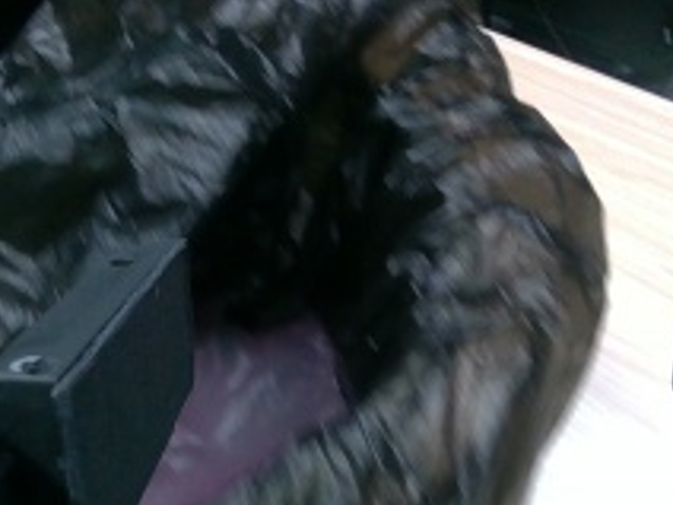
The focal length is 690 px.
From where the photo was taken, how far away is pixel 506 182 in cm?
19.7

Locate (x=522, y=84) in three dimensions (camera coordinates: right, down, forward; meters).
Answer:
(0.165, -0.149, 0.599)

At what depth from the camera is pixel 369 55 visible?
0.741ft

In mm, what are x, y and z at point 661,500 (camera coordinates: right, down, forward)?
(155, 117, 323)

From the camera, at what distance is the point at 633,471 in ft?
1.098

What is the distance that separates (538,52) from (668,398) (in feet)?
1.259

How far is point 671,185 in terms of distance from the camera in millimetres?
483

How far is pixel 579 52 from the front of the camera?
1712mm

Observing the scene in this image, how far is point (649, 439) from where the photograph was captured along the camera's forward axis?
0.345 meters

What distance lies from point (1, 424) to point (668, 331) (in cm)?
39.4

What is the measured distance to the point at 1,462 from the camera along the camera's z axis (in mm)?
67

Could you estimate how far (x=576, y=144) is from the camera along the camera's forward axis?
528 millimetres

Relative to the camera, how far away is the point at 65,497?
69 mm

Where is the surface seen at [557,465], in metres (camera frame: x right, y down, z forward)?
(0.110, 0.106, 0.341)
